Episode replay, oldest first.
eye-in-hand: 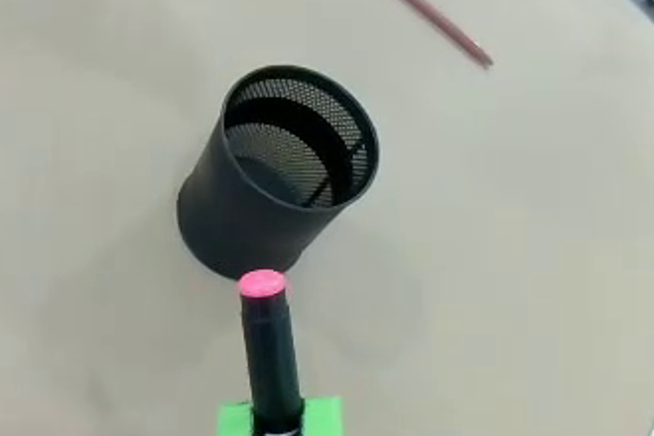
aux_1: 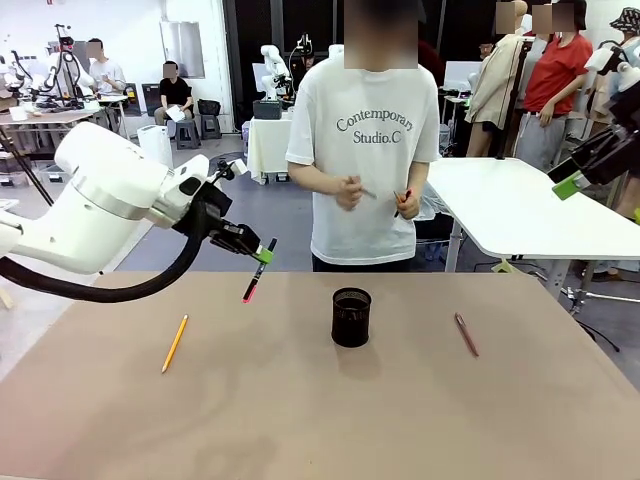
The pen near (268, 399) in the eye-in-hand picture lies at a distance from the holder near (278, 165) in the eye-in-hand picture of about 290 mm.
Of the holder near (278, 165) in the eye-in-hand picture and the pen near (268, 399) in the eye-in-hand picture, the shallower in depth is the pen.
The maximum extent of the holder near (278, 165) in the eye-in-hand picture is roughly 123 mm.
